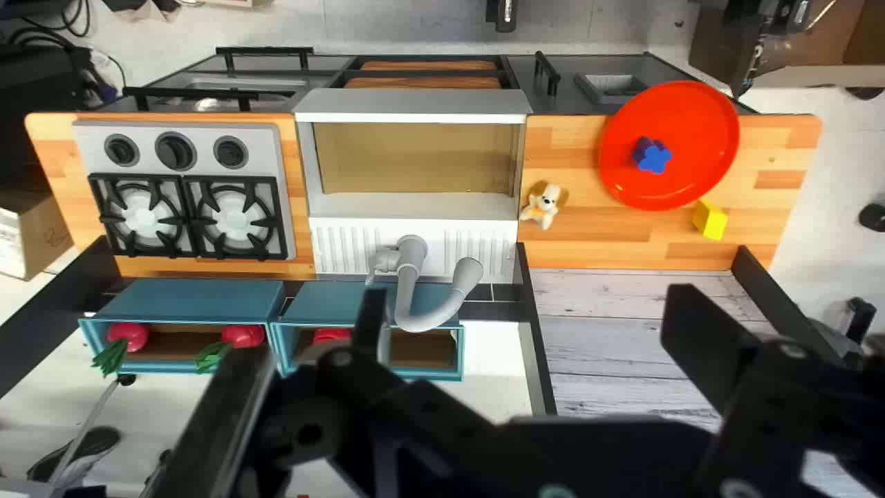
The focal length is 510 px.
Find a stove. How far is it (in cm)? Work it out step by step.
Location: (182, 191)
Edges: (89, 185), (288, 192)
Apparent span = √((288 - 89)² + (192 - 185)²) = 199 px
Real span ≈ 30.4 cm
Distance = focal length · real span / apparent span = 510 · 30.4 / 199 = 77.9 cm
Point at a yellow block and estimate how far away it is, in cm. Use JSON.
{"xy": [711, 220], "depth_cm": 72.2}
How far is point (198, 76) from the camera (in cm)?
104.1
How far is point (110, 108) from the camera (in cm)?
78.5
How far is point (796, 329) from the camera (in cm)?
65.1
